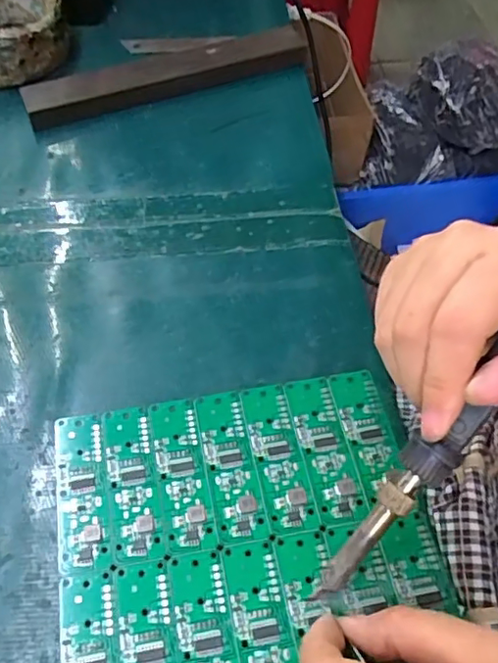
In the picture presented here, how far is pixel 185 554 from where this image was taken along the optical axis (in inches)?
9.14

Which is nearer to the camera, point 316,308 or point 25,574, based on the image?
point 25,574

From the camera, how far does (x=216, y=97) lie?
41.6 centimetres

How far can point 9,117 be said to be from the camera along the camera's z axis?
1.276 feet

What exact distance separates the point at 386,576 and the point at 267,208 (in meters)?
0.216

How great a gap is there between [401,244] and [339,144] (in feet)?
0.862

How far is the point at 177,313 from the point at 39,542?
0.130 m

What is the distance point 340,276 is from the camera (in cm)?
32.6

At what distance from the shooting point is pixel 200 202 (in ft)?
1.161

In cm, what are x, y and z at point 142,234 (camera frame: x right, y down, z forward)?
(-6.3, -5.8, 33.6)

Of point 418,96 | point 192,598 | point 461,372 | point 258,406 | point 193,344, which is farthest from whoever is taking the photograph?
point 418,96

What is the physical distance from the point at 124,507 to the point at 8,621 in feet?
0.202

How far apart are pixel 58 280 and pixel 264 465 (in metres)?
0.154

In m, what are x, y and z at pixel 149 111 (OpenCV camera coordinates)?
(-0.070, -0.154, 0.395)

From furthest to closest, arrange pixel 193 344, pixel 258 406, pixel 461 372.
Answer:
pixel 193 344 > pixel 258 406 > pixel 461 372

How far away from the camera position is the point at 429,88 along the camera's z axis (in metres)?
1.032

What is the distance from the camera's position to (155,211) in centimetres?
34.9

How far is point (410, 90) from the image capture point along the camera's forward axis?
1.065m

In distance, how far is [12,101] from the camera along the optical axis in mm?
397

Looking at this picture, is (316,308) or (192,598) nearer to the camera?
(192,598)

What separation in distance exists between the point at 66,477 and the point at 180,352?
8.5 cm

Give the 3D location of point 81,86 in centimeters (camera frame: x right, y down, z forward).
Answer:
(-11.4, -16.8, 38.4)
